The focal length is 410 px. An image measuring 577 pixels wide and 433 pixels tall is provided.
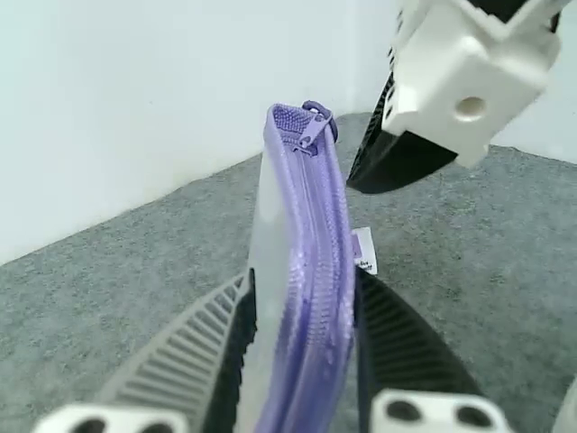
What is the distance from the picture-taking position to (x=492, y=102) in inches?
5.20

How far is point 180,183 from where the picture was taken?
1.942 ft

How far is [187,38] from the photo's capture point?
0.53 m

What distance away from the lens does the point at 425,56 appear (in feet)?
0.46

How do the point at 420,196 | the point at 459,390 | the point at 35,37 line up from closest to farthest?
the point at 459,390, the point at 35,37, the point at 420,196

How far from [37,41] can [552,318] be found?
0.55 metres

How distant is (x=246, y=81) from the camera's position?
61.7 cm

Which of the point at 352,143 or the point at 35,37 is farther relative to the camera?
the point at 352,143

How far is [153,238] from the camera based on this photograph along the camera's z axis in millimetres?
484

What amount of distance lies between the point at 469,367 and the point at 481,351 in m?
0.02

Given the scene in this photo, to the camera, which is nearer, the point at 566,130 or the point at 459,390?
the point at 459,390

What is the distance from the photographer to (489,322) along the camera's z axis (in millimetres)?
347

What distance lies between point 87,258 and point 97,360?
0.515 ft

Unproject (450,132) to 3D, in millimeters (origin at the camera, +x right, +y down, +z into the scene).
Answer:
(58, -30, 145)

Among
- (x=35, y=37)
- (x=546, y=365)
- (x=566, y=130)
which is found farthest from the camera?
(x=566, y=130)

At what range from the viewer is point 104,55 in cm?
46.3

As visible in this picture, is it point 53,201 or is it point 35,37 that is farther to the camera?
point 53,201

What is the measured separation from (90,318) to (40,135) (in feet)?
0.70

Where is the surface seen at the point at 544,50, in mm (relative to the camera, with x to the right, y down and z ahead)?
(79, -51, 126)

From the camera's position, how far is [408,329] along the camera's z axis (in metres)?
0.10

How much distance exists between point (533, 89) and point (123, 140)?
1.571 feet

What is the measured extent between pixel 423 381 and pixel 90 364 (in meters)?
0.32

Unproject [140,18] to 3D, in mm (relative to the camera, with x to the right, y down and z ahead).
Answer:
(-172, -232, 478)
